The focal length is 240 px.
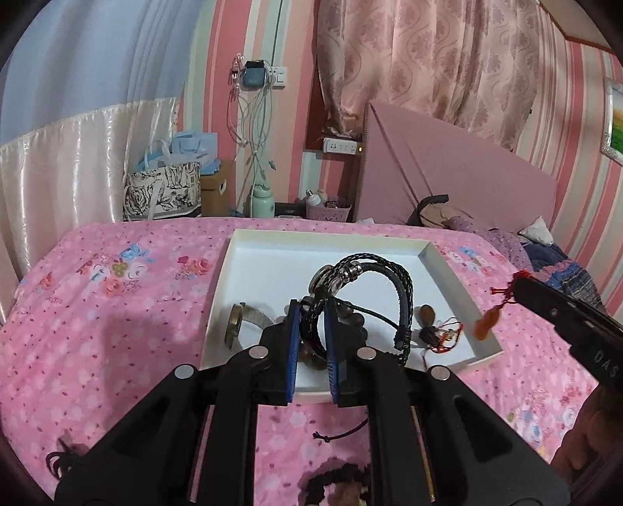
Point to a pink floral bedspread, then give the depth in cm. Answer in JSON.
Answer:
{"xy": [117, 311], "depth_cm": 21.5}

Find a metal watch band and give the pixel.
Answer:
(241, 323)

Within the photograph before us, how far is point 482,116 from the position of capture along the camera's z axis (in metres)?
0.939

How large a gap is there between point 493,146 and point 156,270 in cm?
158.3

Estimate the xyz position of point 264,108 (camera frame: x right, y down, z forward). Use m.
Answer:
(-0.188, -0.569, 0.846)

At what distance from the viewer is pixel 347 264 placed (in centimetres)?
12.8

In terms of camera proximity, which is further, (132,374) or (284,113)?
(284,113)

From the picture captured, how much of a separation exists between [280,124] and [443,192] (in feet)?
2.713

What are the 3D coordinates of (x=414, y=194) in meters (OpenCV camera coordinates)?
(0.478, -0.245, 1.015)

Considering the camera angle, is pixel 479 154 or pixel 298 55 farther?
pixel 479 154

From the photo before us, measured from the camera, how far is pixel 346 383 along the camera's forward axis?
6.7 centimetres

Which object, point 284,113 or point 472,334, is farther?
point 284,113

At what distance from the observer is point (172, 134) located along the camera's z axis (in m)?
0.815

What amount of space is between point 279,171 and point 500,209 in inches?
53.21

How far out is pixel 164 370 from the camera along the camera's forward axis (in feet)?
0.595

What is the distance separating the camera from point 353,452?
5.71 inches

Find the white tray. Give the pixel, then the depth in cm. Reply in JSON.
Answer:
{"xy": [273, 241], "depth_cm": 35.8}

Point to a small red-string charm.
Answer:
(440, 335)

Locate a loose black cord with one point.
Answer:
[337, 436]

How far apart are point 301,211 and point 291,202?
6.5 cm

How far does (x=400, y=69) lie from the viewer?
789 mm

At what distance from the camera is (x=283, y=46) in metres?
0.701

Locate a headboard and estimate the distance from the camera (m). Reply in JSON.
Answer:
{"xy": [448, 175], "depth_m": 1.005}
